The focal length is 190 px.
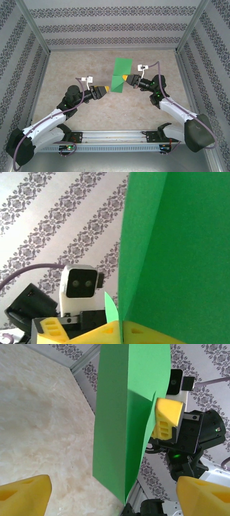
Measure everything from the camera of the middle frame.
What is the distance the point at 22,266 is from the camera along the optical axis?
72.9cm

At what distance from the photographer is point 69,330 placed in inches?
9.81

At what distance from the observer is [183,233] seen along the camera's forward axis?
0.576ft

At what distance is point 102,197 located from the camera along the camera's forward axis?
0.743 m

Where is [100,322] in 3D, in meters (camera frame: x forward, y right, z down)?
(0.263, -0.020, 0.089)

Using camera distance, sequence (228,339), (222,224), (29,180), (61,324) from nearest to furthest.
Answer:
(228,339) < (222,224) < (61,324) < (29,180)

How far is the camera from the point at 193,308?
152mm

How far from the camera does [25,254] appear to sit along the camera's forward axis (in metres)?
0.727

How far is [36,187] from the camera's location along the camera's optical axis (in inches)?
28.07

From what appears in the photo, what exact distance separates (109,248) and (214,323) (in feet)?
2.072

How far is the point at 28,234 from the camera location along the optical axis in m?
0.723

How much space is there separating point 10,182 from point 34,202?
0.346 ft

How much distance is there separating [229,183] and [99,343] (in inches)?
7.78

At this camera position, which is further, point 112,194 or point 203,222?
point 112,194

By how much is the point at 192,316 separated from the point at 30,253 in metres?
0.695

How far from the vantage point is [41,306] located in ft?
0.990

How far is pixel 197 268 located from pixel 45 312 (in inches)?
9.43

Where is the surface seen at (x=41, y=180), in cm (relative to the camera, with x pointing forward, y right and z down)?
(71.3, -27.1, -28.9)

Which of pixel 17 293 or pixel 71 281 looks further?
pixel 17 293

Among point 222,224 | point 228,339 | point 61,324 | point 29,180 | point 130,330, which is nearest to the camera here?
point 130,330

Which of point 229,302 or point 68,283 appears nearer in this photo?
point 229,302

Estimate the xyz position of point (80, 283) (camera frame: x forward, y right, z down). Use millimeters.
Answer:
(258, -46, 35)

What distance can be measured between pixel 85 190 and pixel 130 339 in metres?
0.731
